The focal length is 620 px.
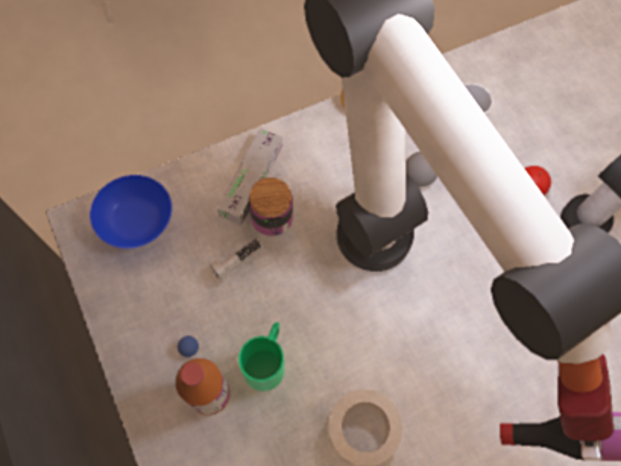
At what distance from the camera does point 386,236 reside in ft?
3.27

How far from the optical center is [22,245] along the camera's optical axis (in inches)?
42.10

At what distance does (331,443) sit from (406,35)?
62.6 cm

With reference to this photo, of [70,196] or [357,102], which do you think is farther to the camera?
[70,196]

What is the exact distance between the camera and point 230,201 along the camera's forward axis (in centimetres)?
112.2

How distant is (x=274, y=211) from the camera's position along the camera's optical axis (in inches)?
41.35

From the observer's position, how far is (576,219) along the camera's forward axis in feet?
3.70

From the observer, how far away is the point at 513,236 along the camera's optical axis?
660mm

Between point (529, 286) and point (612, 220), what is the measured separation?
59.8 centimetres

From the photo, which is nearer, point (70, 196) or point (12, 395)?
point (12, 395)

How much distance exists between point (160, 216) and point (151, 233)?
35 millimetres

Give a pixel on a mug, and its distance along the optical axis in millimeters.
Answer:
(263, 360), 1045 millimeters

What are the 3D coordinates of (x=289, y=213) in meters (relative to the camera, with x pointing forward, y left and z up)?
(1.080, 0.037, 0.035)

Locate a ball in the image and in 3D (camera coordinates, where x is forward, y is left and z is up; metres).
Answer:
[419,170], at (1.130, -0.200, 0.114)

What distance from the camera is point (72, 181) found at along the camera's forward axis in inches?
86.85

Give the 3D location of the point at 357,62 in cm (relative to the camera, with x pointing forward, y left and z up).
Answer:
(71.0, -5.4, 19.5)

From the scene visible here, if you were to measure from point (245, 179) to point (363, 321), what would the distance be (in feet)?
1.10

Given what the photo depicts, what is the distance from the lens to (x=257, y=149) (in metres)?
1.16
